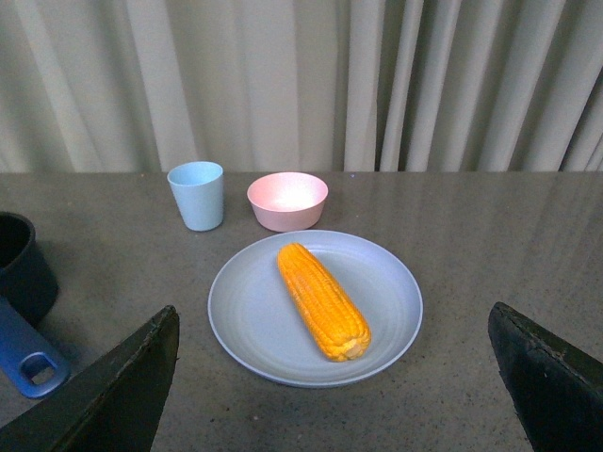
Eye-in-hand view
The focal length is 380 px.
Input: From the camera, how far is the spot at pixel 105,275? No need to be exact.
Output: 0.48 m
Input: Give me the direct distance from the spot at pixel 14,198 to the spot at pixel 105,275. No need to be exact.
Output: 0.33 m
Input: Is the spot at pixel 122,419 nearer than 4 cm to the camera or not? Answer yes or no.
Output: no
